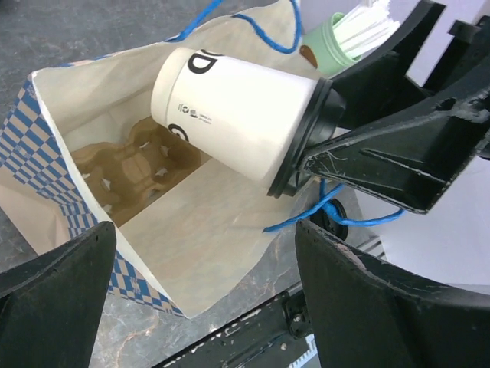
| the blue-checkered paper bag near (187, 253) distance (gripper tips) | 13.8 centimetres. |
